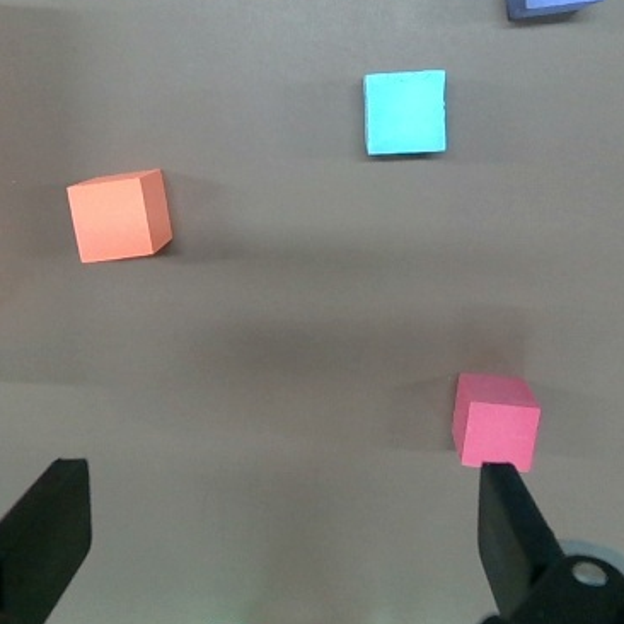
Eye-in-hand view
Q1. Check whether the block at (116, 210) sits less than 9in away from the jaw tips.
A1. No.

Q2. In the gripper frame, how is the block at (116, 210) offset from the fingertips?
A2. Left by 6.2in, up by 1.7in, forward by 14.1in.

